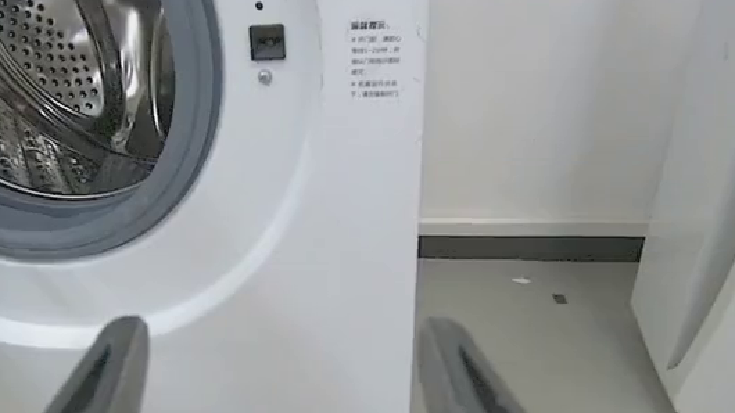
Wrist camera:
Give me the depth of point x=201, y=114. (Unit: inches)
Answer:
Approximately 19 inches
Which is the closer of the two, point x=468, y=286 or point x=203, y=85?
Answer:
Point x=203, y=85
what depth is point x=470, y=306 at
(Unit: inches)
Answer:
Approximately 39 inches
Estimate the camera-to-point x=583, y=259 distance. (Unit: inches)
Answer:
Approximately 43 inches
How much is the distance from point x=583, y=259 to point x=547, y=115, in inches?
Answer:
Approximately 10 inches
